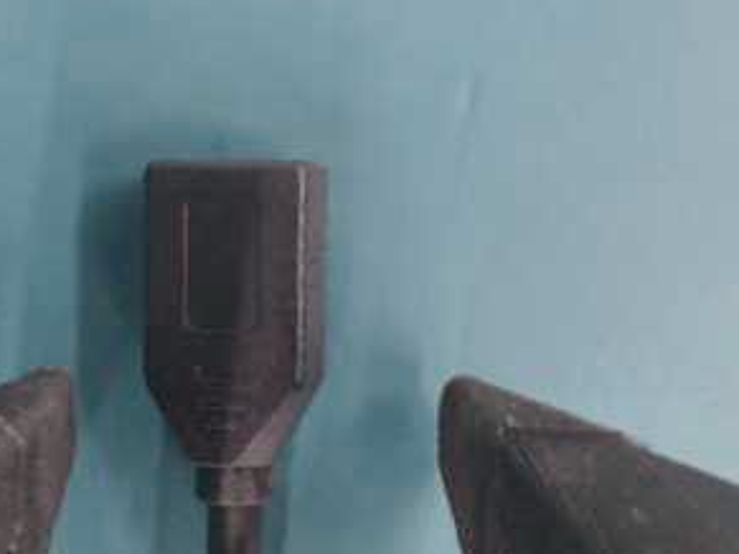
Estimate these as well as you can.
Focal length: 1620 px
What distance separates the spot at pixel (445,252) from the camera? Tell me briefly. The spot at pixel (445,252) sits 7.4 inches from the camera.
Quick one: depth of the spot at pixel (514,151)? Tell me briefly. From where the picture was taken, the spot at pixel (514,151) is about 7.5 inches away.
dist the spot at pixel (620,346) to the spot at pixel (694,255)? Tell me briefly. The distance from the spot at pixel (620,346) to the spot at pixel (694,255) is 0.5 inches.
Does the spot at pixel (646,362) sit beyond the 15 inches mark from the camera? True or false? False.
Where along the depth axis is the spot at pixel (455,235), counting from the camera? Tell me briefly. The estimated depth of the spot at pixel (455,235) from the camera is 7.4 inches.
